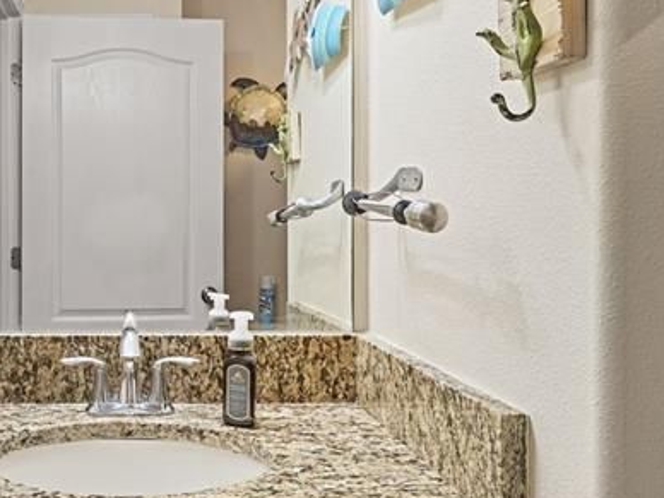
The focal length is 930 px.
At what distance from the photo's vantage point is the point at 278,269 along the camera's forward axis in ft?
5.59

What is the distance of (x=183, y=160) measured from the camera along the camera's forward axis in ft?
5.46

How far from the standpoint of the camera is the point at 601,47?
89cm

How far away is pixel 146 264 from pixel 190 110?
29cm

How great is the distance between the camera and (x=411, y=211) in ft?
3.76

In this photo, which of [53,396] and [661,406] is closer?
[661,406]

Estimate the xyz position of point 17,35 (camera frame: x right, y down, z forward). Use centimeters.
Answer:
(-56, -39, 160)

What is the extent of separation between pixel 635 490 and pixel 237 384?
0.70m

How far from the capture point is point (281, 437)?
1.43 metres

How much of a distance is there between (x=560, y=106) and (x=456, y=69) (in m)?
0.31

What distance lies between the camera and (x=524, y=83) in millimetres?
996

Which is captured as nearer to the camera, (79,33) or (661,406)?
(661,406)

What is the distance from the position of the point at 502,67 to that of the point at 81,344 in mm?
885

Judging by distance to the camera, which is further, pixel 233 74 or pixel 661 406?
pixel 233 74

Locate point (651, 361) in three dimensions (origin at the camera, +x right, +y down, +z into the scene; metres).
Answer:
(0.27, 0.10, 0.89)

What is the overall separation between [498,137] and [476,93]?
0.32ft

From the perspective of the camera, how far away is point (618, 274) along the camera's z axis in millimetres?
886

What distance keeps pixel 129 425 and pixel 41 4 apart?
766 millimetres

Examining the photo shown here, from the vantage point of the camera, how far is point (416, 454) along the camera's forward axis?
1.33 metres

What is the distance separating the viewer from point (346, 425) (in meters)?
1.52

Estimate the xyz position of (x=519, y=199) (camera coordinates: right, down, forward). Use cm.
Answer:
(19, -5, 105)
